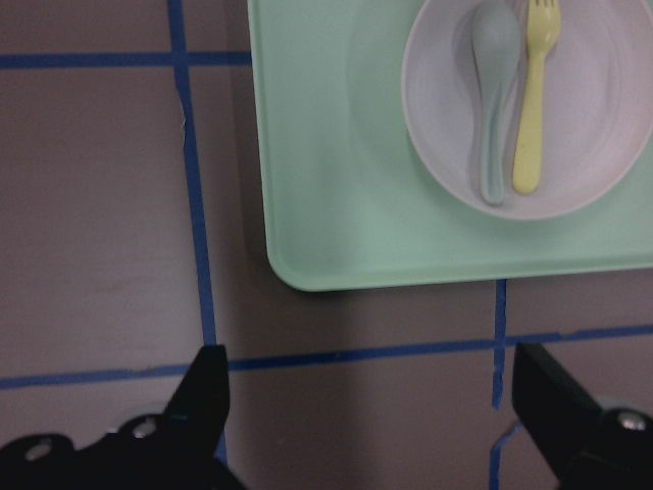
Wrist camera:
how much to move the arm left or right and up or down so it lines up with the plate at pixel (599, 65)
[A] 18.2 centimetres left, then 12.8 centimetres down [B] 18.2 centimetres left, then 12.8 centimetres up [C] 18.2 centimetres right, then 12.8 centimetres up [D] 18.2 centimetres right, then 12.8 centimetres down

[C]

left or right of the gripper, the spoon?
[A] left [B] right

[B]

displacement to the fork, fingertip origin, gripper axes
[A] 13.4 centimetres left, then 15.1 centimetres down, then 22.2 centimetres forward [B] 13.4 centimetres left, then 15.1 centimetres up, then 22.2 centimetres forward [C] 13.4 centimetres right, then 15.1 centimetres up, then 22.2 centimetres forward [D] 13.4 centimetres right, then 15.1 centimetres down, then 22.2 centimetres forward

[C]

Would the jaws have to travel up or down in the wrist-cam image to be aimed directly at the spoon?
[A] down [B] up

[B]

